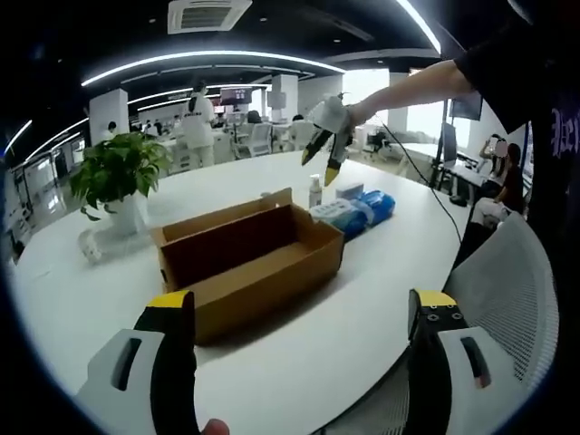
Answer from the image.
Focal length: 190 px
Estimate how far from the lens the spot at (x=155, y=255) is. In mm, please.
364 mm
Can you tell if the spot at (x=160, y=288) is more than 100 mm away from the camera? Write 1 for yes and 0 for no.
1
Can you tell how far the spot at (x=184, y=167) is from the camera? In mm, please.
2683 mm
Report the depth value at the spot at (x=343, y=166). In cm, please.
103.0 cm
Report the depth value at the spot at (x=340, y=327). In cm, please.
24.9 cm
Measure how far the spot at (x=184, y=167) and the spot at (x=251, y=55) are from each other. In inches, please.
145.0 in
